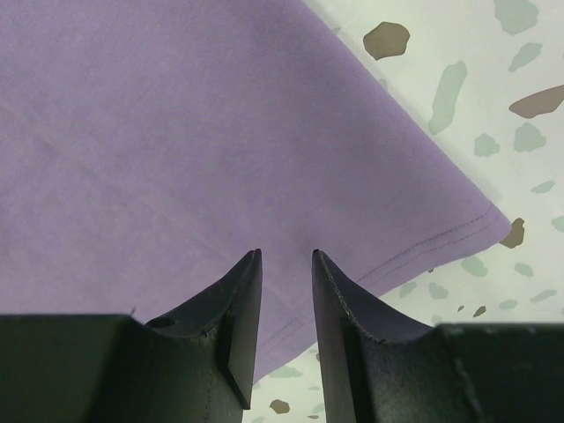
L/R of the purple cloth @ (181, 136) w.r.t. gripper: left
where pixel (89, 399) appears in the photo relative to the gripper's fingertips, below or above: below
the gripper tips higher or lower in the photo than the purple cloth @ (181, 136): lower
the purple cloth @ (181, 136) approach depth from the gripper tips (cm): 4.9
